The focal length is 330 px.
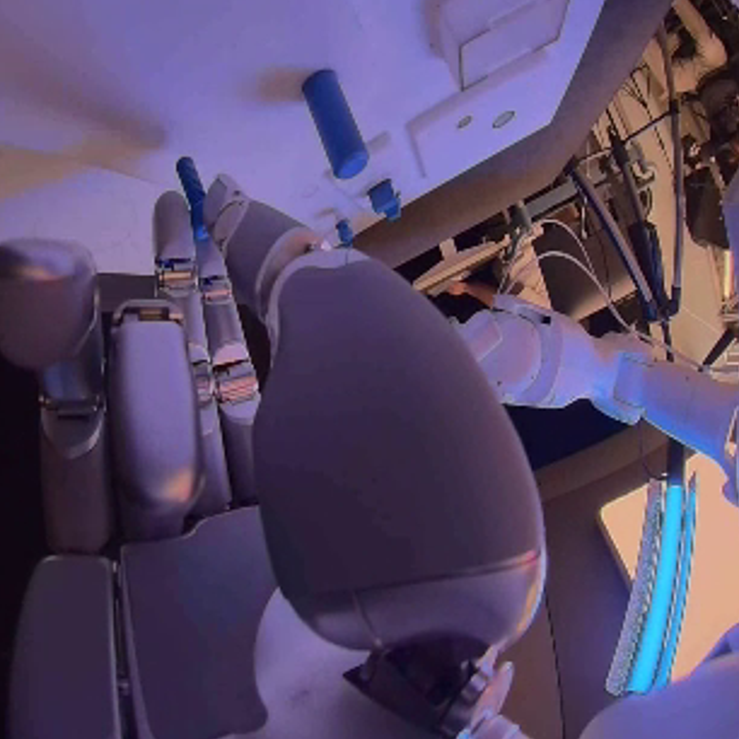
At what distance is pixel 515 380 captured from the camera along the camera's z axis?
378mm

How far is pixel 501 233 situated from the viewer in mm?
1652

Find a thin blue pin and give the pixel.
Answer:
(191, 189)

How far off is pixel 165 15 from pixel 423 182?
286mm

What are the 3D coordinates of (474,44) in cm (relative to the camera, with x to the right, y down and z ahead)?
(5.9, -11.9, 12.3)

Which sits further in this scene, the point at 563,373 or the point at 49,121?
the point at 563,373

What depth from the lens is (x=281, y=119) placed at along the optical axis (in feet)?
0.47

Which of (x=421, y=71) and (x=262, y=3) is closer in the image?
(x=262, y=3)

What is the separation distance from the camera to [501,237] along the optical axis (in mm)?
1655

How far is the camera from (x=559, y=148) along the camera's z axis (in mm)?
431

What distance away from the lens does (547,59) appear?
181 millimetres

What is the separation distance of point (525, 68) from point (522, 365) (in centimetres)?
25.8

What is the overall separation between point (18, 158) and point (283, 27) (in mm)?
119

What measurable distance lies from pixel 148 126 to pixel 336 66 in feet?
0.30

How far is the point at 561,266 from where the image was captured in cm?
145.9

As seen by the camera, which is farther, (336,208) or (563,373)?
(563,373)

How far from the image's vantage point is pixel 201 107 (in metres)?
0.11

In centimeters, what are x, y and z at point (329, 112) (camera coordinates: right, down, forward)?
(-1.3, -8.5, 11.6)
